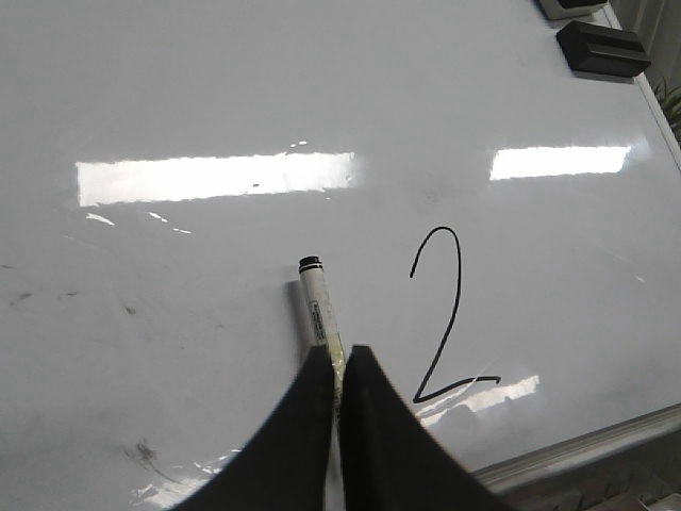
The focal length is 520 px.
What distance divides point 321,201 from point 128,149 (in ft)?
0.437

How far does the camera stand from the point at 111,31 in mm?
358

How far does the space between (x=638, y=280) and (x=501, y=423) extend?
0.231 metres

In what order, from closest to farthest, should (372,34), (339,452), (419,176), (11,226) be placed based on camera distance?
1. (339,452)
2. (11,226)
3. (419,176)
4. (372,34)

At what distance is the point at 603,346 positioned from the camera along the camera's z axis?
45.1cm

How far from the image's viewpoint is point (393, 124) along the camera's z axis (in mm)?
443

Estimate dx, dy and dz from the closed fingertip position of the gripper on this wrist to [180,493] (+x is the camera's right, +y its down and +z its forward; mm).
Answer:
(-83, 102, 159)

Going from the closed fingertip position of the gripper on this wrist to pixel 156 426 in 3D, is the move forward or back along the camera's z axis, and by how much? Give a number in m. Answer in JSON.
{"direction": "forward", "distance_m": 0.165}

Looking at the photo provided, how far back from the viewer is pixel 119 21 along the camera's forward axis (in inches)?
14.30

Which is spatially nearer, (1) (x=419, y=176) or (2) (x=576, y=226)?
(1) (x=419, y=176)

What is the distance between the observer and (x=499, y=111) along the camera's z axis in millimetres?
512

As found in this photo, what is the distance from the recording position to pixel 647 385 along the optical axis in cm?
45.5

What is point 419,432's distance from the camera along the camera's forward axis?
0.081m

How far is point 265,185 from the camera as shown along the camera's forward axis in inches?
14.43

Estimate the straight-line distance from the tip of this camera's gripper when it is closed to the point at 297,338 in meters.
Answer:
0.221

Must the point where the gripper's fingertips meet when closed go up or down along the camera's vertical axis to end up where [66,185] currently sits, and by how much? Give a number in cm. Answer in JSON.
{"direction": "up", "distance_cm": 6.1}

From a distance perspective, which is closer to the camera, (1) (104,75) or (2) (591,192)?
(1) (104,75)

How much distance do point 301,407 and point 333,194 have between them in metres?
0.309

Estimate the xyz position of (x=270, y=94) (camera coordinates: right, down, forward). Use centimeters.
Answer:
(-5.3, -10.6, 39.8)

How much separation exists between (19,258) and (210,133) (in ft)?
0.460

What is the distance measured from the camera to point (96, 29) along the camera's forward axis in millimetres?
353

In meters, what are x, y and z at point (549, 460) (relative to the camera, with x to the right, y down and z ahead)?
(0.149, 0.162, 0.379)

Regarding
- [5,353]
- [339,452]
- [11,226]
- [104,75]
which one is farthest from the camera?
[104,75]

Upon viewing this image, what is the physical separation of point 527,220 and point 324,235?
0.670ft

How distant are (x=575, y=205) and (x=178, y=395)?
398 mm

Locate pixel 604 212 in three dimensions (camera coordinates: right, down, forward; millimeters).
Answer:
(261, -22, 523)

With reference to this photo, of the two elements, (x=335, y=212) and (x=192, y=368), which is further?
(x=335, y=212)
